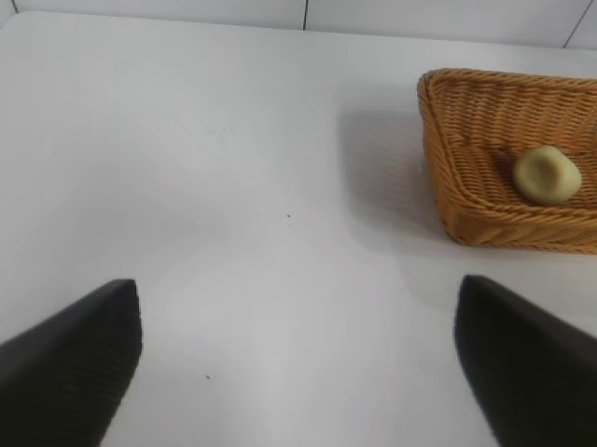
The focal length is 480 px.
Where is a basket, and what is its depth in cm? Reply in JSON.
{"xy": [438, 177], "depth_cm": 42.8}
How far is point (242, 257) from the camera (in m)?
0.432
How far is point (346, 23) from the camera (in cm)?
69.6
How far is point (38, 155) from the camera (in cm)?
48.7
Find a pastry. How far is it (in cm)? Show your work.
Position in the image: (546, 174)
Edge pixels: (522, 153), (568, 199)
Apparent span = sqrt((568 - 522)^2 + (199 - 153)^2) = 65 px
True span ≈ 6.3 cm
Depth = focal length * true span / apparent span = 480 * 6.3 / 65 = 46.5 cm
